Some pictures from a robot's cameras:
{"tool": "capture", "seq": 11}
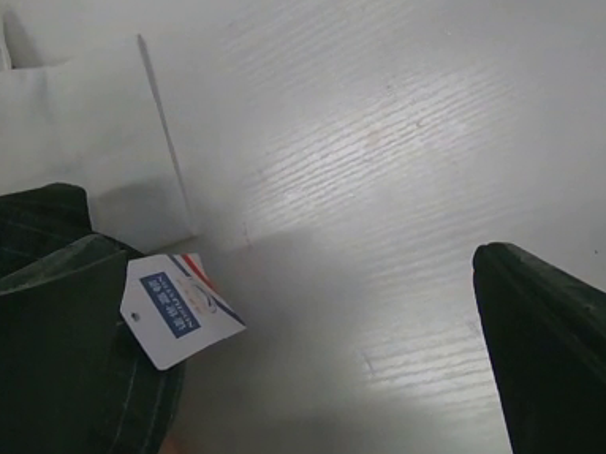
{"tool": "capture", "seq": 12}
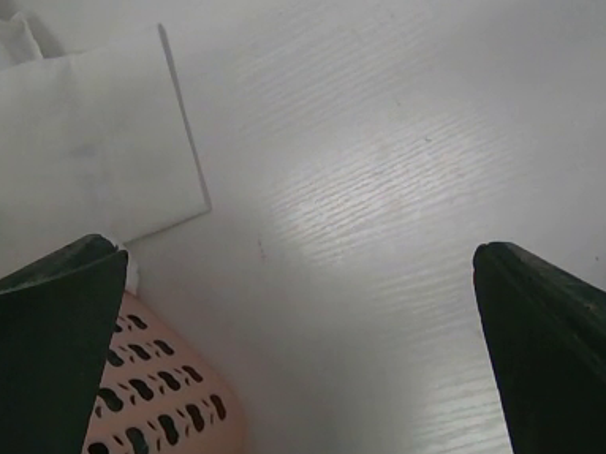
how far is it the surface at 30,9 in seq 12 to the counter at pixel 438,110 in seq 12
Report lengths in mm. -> Approximately 294 millimeters.
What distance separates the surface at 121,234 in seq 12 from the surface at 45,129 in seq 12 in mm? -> The distance is about 83 millimeters.
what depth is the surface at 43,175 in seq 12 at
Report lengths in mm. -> Approximately 382 millimeters.
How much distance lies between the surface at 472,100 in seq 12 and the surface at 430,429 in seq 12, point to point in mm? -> Roughly 162 millimeters in a straight line.
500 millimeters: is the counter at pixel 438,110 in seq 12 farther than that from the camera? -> no
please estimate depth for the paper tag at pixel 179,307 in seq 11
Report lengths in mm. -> It's 264 millimeters away.
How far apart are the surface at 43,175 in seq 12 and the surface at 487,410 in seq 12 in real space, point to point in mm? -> Estimated: 286 millimeters.
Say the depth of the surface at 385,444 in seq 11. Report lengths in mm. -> The surface at 385,444 in seq 11 sits about 318 millimeters away.
